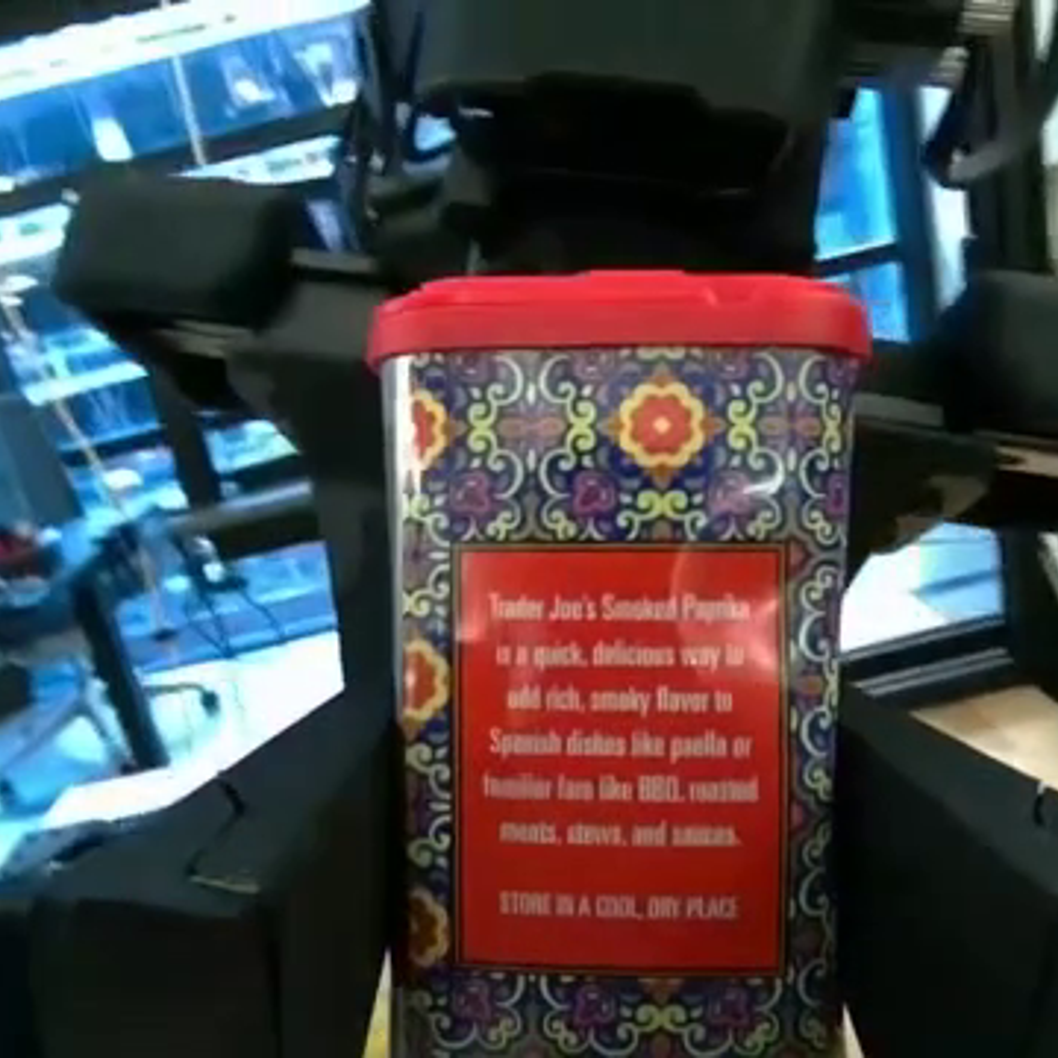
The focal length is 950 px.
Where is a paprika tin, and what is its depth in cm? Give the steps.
Position in the image: (621, 630)
Endpoints: (395, 661), (836, 661)
Size in pixels = 836 - 395 = 441 px
Actual size ≈ 3.9 cm
Distance = focal length × actual size / size in pixels = 950 × 3.9 / 441 = 8.4 cm
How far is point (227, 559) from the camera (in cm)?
112.7
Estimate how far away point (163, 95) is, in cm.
289.3
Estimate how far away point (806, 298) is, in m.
0.081
